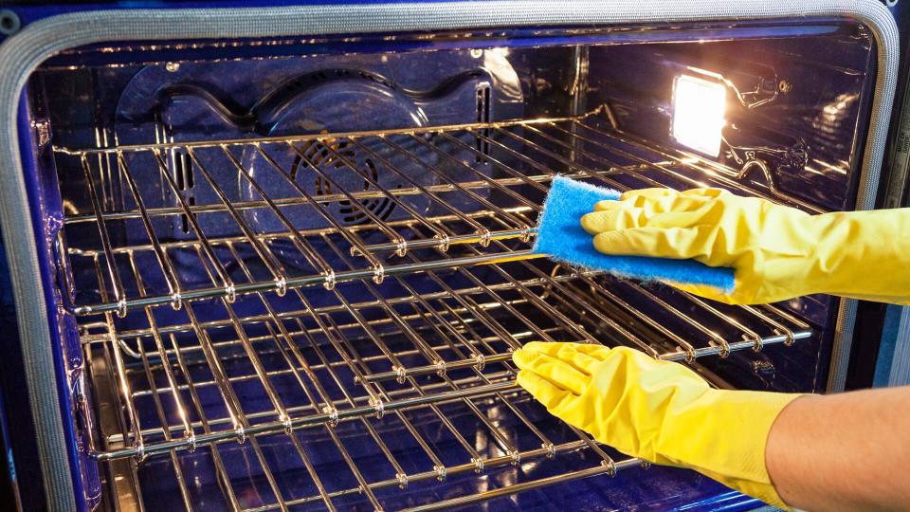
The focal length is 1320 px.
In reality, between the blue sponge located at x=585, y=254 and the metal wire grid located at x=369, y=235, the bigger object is the metal wire grid.
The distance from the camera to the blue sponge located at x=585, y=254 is 84.8 cm.
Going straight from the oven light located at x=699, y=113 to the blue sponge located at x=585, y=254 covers 27.7 cm.
